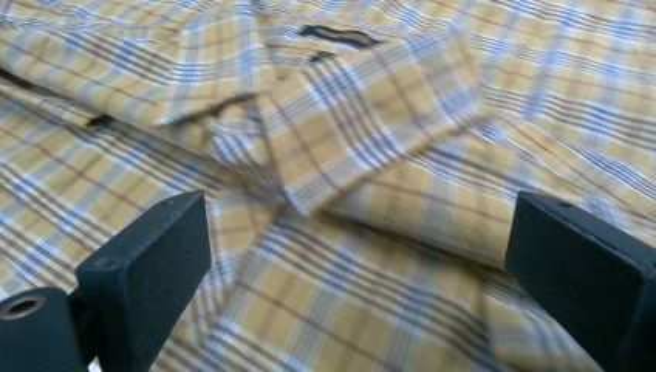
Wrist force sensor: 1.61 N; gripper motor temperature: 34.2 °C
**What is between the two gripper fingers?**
A plaid shirt is between the gripper fingers.

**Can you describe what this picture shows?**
A yellow plaid shirt with blue, white and brown lines lies spread out, with two dark gripper fingers at the lower left and right.

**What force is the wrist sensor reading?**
1.61 N

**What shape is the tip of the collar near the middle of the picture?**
It comes to a pointed corner.

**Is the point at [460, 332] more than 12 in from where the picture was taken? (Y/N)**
N.

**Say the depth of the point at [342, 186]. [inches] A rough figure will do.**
6 in.

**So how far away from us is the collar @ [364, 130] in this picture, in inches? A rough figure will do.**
6 in.

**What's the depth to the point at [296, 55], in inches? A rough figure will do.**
8 in.

